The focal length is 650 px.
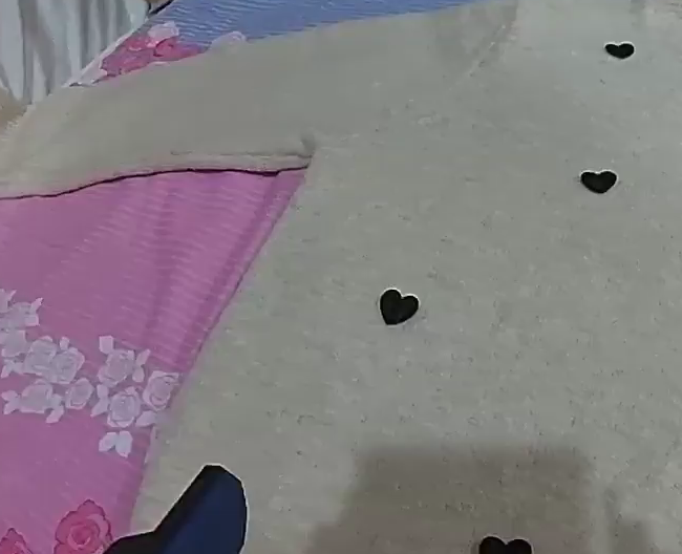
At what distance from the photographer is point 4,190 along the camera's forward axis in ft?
1.61

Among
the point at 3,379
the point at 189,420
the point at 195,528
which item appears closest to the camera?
the point at 195,528

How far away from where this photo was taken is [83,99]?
549 mm

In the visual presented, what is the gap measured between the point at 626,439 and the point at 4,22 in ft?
1.96

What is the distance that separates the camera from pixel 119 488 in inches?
11.47

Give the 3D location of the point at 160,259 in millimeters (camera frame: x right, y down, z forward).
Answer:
(-109, -10, 379)

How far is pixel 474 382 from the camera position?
0.896 feet

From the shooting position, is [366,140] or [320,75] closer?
[366,140]

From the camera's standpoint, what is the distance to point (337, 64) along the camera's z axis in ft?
1.52

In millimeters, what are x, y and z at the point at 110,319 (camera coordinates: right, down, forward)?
(-135, 24, 359)

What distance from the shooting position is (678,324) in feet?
0.87

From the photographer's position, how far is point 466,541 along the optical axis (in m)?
0.23

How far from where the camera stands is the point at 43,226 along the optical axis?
1.441 ft

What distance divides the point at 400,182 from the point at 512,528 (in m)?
0.20

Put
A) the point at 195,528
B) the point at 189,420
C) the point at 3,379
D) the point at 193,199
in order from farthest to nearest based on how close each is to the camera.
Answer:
the point at 193,199 → the point at 3,379 → the point at 189,420 → the point at 195,528

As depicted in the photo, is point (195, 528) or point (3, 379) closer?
point (195, 528)

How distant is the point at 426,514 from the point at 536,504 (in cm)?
4.4

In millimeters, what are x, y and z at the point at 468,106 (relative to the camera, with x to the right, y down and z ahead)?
(78, -108, 393)

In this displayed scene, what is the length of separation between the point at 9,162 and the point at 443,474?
18.43 inches

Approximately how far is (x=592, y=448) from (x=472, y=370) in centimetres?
6.3

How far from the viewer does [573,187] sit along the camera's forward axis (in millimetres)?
331

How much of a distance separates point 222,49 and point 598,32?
1.009ft

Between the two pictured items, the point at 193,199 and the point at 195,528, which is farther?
the point at 193,199
